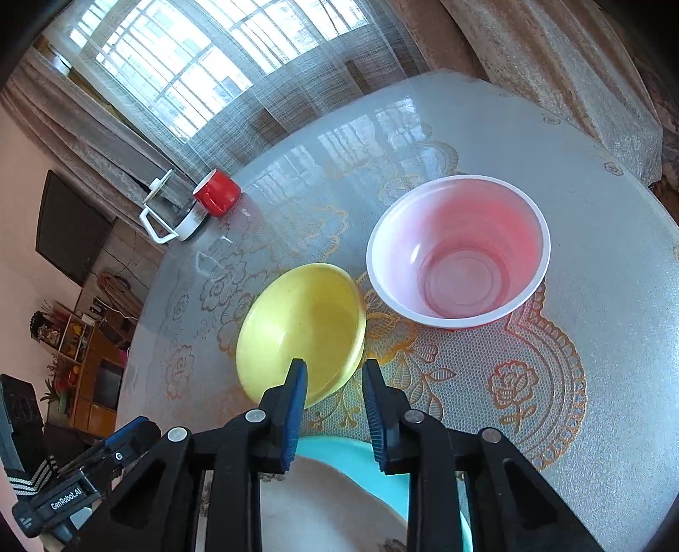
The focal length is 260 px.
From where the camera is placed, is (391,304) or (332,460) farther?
(391,304)

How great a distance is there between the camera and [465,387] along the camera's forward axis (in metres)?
0.142

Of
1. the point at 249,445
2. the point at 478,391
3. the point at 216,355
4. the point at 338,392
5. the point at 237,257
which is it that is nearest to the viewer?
the point at 249,445

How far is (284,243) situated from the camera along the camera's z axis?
0.328 m

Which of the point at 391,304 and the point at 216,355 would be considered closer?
the point at 391,304

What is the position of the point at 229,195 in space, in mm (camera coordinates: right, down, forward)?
(-224, -216, 501)

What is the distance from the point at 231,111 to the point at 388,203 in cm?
88.3

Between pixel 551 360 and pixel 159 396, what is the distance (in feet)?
1.554

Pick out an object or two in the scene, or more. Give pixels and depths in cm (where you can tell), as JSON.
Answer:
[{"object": "teal plate", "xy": [369, 463]}, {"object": "red plastic bowl", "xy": [458, 252], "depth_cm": 18.6}, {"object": "yellow bowl", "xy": [304, 327], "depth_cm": 23.0}, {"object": "red mug", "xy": [216, 197], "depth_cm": 48.3}, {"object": "glass kettle", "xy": [174, 212]}, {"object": "white patterned plate", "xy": [322, 510], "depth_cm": 10.8}]

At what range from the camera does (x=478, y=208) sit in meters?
0.154

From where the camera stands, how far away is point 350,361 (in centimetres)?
14.9

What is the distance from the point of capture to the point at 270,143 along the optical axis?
34.99 inches

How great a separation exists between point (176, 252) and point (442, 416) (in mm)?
718

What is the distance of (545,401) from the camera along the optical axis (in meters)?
0.108

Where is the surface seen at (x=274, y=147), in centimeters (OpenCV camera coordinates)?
(-16.6, -41.4, 62.7)

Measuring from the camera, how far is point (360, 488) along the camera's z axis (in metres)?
0.096

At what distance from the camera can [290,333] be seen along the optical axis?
9.11 inches

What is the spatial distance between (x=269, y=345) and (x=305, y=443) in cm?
11.0
